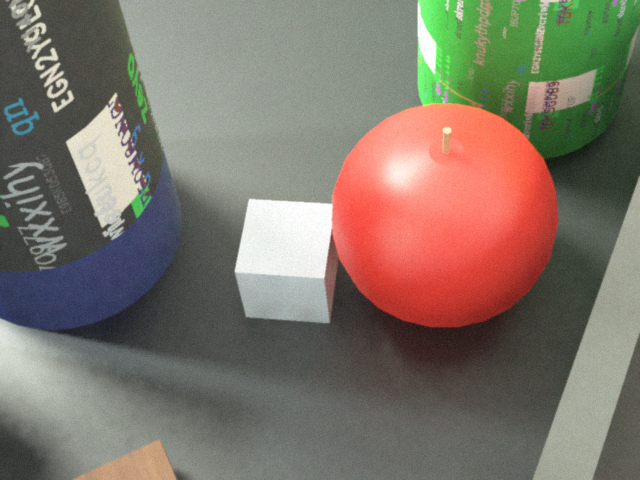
Compute the depth of the block at (x=287, y=261) in camera coordinates. Roughly is fine. Tell me briefly. Answer: That's 0.37 m.
Which of pixel (x=314, y=313) or pixel (x=46, y=28) is the shorter distance from the camera? Tell me briefly. Answer: Going with pixel (x=46, y=28).
From this vantage point, how far off is pixel (x=493, y=228)? Roughly is fine. Tell me briefly. Answer: I'd estimate 0.33 m.
the depth at pixel (x=227, y=416)? Roughly is fine. Tell me briefly. Answer: Estimated at 0.37 m.
What's the range from the camera to pixel (x=426, y=330)? Roughly is fine. Tell me briefly. Answer: Maybe 0.38 m.
